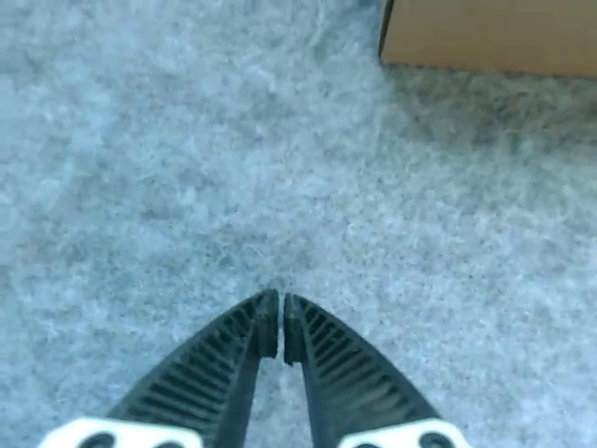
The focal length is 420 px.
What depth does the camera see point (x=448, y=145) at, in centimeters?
14.2 centimeters
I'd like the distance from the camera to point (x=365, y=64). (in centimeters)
14.7 centimeters
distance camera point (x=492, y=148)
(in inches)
5.6 inches
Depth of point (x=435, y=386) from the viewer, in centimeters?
13.2 centimeters
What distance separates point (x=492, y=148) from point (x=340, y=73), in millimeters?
58 millimeters
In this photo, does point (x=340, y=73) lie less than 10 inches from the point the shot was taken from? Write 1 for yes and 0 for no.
1
